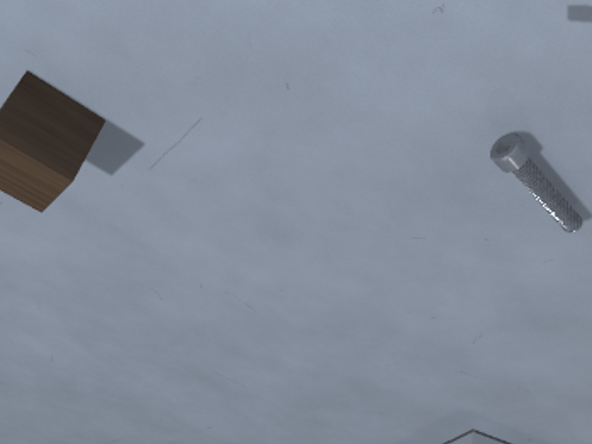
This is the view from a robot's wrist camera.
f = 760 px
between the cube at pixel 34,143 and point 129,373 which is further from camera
point 129,373
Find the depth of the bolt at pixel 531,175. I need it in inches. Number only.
10
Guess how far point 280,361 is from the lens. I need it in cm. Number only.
46
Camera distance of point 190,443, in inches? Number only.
25
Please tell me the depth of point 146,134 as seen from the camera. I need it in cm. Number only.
31
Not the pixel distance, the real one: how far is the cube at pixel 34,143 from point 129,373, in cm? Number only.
28
